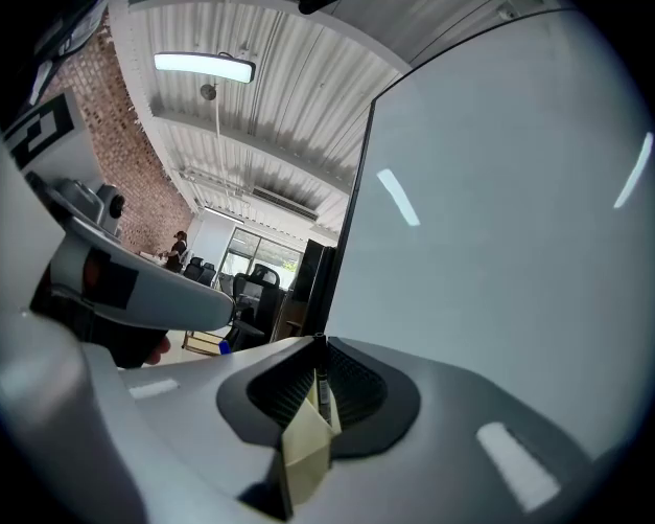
How far is point (345, 295) from point (240, 227)?
A: 9.1 ft B: 45.6 ft C: 26.6 ft D: 15.6 ft
D
ok so point (248, 179) and point (326, 271), which one is further away from the camera in this shot
A: point (326, 271) B: point (248, 179)
B
How far is point (345, 295) from me, looking through this camera?
A: 1.3 ft B: 0.3 ft C: 0.7 ft
C
